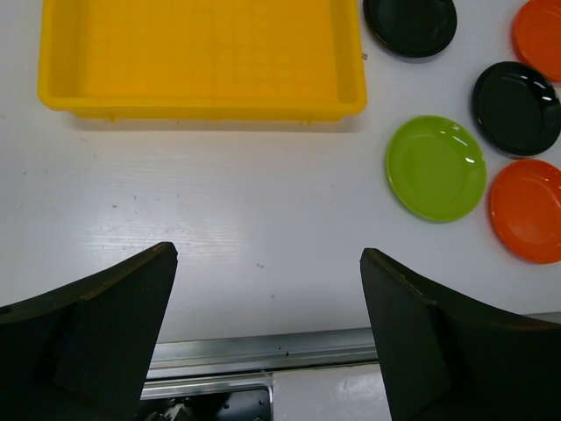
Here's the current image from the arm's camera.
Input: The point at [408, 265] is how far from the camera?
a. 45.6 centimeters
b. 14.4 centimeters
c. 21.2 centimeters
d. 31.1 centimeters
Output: a. 45.6 centimeters
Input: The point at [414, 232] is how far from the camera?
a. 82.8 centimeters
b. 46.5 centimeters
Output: b. 46.5 centimeters
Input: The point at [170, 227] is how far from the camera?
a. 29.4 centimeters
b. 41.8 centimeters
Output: b. 41.8 centimeters
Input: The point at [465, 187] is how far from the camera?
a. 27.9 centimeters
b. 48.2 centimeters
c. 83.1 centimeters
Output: b. 48.2 centimeters
